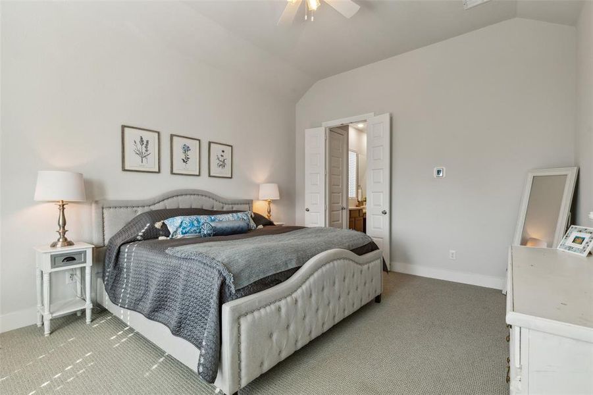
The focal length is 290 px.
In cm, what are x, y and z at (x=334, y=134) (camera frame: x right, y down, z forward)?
(70, -116, 525)

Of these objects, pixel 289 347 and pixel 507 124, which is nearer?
pixel 289 347

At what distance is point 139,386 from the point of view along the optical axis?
1.65m

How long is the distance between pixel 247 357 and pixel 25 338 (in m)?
1.98

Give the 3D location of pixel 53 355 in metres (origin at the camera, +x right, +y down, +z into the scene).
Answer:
(-1.69, 1.09, 1.98)

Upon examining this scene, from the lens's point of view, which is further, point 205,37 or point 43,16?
point 205,37

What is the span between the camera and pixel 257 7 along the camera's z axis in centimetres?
304

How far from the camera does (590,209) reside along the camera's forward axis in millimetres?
2240

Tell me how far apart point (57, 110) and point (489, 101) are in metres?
4.56

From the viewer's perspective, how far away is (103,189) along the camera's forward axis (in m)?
2.85

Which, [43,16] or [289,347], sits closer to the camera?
[289,347]

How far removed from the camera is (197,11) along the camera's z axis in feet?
10.1

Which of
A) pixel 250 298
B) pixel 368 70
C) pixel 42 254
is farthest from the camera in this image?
pixel 368 70

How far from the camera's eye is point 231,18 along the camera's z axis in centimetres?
321

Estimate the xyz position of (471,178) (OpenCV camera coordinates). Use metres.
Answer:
(2.18, -0.24, 3.55)

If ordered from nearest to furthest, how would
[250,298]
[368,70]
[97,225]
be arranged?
1. [250,298]
2. [97,225]
3. [368,70]

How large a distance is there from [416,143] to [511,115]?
42.1 inches

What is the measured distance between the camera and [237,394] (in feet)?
5.10

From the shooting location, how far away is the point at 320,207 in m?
4.80

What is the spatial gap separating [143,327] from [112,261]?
0.75 metres

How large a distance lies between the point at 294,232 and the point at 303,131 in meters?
2.65

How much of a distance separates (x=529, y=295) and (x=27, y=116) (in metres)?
3.49

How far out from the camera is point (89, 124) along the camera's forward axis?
108 inches
